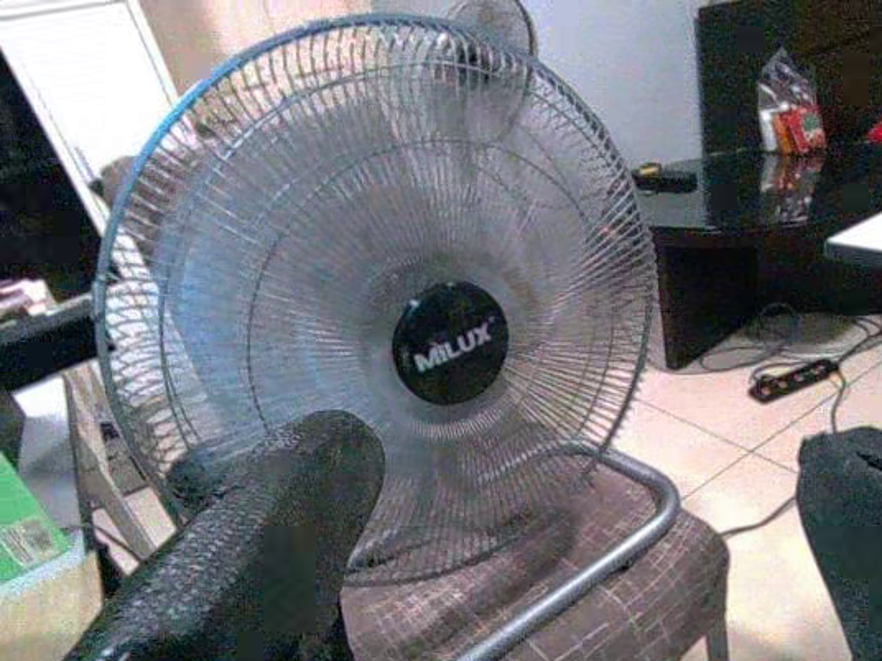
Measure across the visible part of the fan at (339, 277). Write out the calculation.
Actual size ≈ 39.1 cm
Edges: (122, 194), (632, 390)
Apparent size = √((632 - 122)² + (390 - 194)²) = 546 px
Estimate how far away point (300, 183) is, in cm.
41.2
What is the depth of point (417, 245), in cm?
44.4
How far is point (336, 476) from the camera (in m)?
0.086
